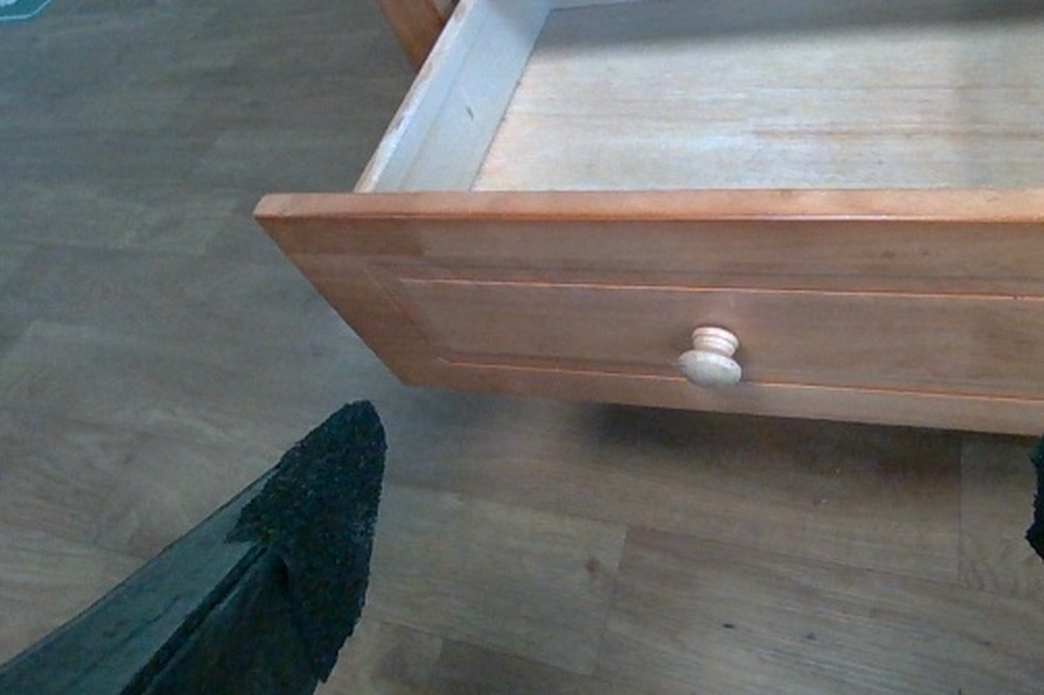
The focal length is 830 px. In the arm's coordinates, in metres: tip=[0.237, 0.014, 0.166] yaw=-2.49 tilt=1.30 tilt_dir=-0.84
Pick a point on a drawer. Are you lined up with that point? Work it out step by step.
Drawer: at (798, 90)
Where the gripper would land if it went straight down: below the image
Error right in the image ≈ 0.033 m
Error up in the image ≈ 0.328 m
Image right, in the arm's axes = (cos(yaw), sin(yaw)) = (cos(-2.49), sin(-2.49)) = (-0.795, -0.606)
Image up, in the arm's axes = (-sin(yaw), cos(yaw)) = (0.606, -0.795)
Move = error right * image right + error up * image up = 0.033 * (-0.795, -0.606) + 0.328 * (0.606, -0.795) = (0.173, -0.281) m
New position = tip + move = (0.237, 0.014) + (0.173, -0.281) = (0.410, -0.267) m
Length of the move = sqrt(0.173^2 + (-0.281)^2) = 0.330 m
Lined up (within 0.02 m)? 0.330 >= 0.02, so no
